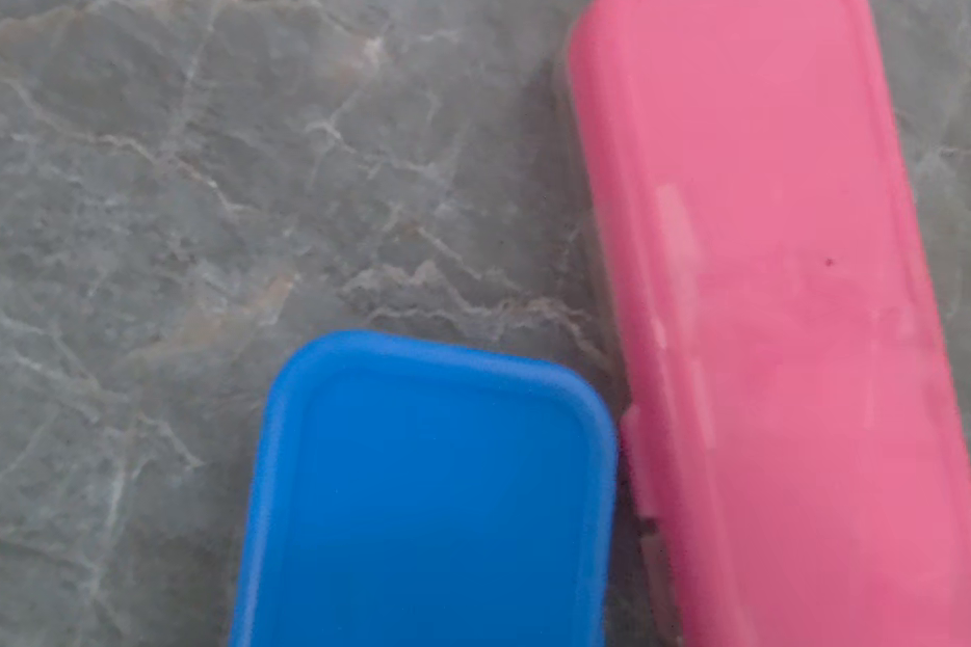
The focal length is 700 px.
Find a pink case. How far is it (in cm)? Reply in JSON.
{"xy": [789, 427], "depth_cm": 9.8}
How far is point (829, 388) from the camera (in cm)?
10.0
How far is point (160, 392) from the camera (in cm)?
10.3
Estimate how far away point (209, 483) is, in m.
0.103
